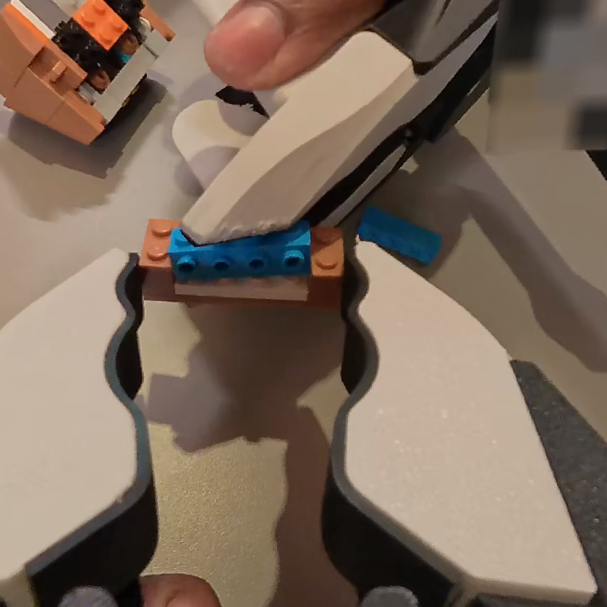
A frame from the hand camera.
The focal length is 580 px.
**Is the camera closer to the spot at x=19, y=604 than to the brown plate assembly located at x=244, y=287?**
yes

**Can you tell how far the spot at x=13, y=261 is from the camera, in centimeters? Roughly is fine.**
roughly 20 cm

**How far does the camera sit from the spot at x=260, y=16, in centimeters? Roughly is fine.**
roughly 12 cm

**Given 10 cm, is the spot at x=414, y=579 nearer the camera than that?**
yes

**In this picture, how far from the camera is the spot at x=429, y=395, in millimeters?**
roughly 88 mm

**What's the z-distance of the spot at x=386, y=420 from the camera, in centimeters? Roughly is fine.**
roughly 8 cm

